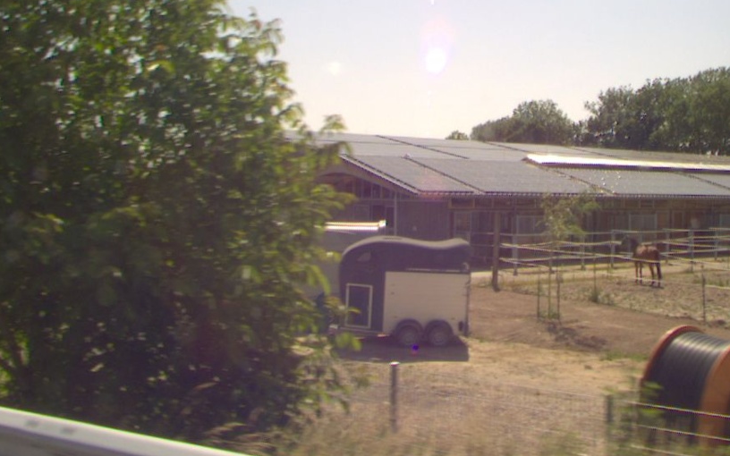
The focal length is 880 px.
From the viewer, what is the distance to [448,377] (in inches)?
748

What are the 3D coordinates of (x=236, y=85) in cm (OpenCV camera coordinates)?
(-103, -111, 716)

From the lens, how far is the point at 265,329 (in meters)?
7.17

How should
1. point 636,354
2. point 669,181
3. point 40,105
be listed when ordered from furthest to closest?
1. point 669,181
2. point 636,354
3. point 40,105

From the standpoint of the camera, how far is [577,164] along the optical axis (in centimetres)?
5525

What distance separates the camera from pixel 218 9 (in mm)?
6823

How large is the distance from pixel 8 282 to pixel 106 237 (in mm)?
914

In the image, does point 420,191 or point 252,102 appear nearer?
point 252,102

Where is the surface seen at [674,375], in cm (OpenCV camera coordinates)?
(368, 170, 1029)

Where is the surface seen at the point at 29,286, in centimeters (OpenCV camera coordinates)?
(-256, 43, 689)

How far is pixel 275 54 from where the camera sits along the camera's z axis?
27.9 feet

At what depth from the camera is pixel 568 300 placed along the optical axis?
96.4ft

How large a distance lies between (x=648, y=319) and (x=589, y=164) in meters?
31.1

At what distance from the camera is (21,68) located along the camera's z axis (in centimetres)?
652

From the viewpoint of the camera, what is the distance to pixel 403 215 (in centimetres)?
4709

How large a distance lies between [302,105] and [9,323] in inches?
126

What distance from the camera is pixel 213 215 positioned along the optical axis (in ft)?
24.1

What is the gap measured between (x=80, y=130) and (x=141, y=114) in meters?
0.49

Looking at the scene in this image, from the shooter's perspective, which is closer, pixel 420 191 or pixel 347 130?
pixel 347 130

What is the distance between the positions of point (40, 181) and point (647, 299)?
27089 millimetres

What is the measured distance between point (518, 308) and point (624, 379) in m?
8.69

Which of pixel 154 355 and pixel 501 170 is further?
pixel 501 170

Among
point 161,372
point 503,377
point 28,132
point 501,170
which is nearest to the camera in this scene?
point 28,132
